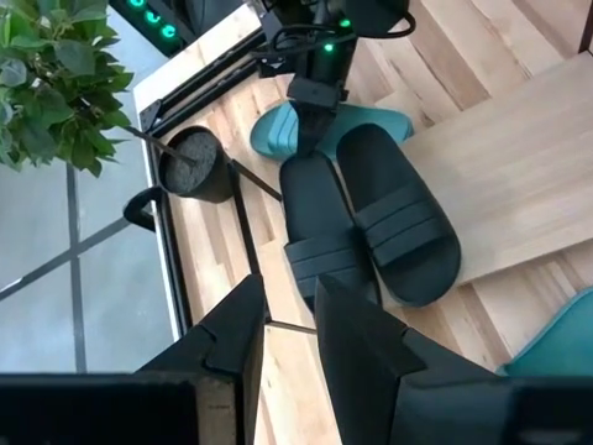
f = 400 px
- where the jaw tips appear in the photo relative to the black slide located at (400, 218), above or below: below
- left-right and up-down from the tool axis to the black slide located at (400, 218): right by 146 mm and down by 89 mm
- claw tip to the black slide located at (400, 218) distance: 369 mm
